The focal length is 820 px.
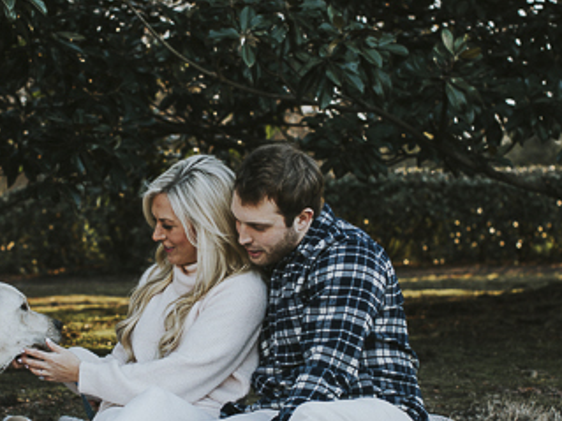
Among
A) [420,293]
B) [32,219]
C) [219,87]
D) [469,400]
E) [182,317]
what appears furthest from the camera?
[32,219]

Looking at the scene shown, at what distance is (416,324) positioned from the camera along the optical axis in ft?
29.4

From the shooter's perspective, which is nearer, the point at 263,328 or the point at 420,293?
the point at 263,328

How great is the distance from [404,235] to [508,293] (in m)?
6.09

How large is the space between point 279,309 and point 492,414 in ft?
6.58

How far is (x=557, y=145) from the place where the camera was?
30.4 m

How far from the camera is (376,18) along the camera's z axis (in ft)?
25.3

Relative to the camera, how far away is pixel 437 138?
6.31 meters

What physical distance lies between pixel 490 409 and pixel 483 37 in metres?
3.54

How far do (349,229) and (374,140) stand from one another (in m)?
3.00

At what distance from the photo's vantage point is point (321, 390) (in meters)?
2.94

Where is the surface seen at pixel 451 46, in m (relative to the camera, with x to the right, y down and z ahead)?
(1.01, -0.98, 5.08)

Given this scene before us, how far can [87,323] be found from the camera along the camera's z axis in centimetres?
901

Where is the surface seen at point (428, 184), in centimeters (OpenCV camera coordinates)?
(287, -51, 1653)

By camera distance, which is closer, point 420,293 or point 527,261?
point 420,293

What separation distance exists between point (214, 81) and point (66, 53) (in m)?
1.17

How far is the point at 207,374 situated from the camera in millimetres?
3301

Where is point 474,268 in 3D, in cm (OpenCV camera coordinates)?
(369, 112, 1619)

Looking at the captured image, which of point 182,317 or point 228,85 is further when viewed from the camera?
point 228,85

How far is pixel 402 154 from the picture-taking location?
696 cm

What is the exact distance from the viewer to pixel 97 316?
31.9 ft

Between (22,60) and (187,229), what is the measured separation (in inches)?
110

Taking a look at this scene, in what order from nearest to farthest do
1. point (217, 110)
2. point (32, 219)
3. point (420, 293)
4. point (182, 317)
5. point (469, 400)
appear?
point (182, 317), point (469, 400), point (217, 110), point (420, 293), point (32, 219)
